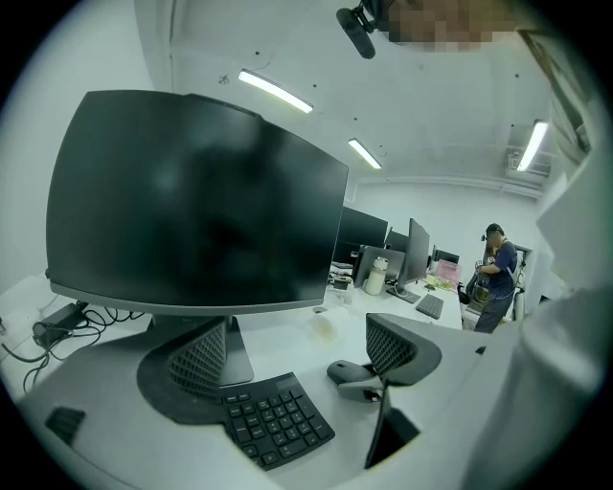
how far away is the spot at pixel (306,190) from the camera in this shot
0.248 m
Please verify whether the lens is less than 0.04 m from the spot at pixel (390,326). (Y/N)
N
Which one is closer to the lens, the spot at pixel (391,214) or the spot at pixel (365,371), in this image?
The spot at pixel (365,371)
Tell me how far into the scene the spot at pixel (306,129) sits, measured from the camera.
2.930 m
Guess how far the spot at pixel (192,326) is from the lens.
0.232 m
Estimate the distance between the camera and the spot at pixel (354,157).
3.742 m
